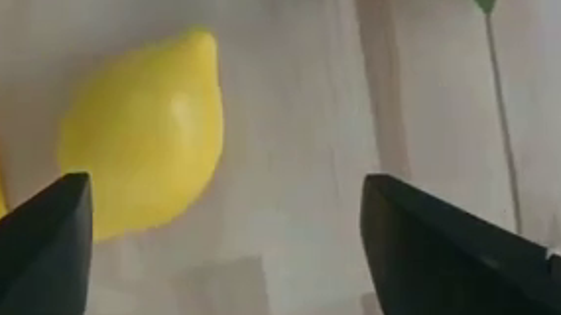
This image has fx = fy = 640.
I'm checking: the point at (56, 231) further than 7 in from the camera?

No

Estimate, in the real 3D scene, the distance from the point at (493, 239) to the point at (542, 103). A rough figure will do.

Approximately 6 in

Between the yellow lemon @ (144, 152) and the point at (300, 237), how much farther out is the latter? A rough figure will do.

Approximately 2 in

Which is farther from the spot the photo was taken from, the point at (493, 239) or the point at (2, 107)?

The point at (2, 107)

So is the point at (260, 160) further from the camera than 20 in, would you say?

No

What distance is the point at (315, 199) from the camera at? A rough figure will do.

Approximately 8 in

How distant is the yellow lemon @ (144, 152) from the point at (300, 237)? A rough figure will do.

Approximately 3 in

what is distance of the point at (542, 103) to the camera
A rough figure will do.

Approximately 9 in

